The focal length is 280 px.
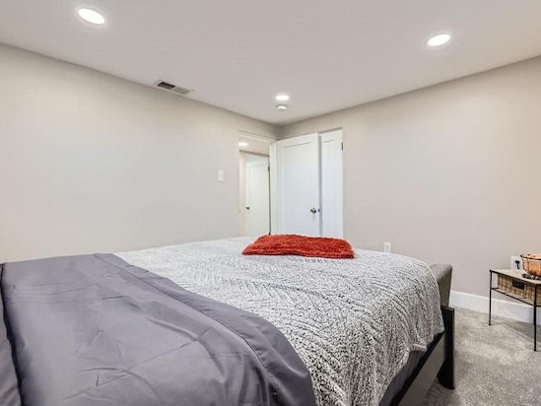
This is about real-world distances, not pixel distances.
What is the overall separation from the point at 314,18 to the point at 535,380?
2.52 metres

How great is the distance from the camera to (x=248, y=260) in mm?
1510

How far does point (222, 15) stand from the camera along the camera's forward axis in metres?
1.79

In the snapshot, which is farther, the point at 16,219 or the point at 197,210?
the point at 197,210

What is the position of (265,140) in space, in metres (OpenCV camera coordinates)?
(-0.06, -0.93, 4.17)

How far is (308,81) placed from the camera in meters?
2.71

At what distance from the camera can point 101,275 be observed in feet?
3.97

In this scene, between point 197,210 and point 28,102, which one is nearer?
point 28,102

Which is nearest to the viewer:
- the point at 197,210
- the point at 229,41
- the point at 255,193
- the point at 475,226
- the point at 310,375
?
the point at 310,375

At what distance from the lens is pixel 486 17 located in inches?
67.4

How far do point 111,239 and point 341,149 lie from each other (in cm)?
272

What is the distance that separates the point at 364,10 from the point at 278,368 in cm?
197

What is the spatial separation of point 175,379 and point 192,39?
219 cm

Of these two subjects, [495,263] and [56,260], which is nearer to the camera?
[56,260]

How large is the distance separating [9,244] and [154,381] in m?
2.43

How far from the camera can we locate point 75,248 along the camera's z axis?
8.04 ft

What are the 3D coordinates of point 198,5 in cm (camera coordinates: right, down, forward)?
(-43, -119, 171)

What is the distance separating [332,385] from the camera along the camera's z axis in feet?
2.18

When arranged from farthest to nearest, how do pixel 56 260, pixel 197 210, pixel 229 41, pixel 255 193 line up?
pixel 255 193 > pixel 197 210 > pixel 229 41 > pixel 56 260

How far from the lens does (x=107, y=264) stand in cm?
141

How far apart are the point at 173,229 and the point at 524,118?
343 centimetres

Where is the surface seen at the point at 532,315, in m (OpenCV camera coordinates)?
(2.16, 0.93, 2.20)

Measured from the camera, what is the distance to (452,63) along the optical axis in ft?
7.55
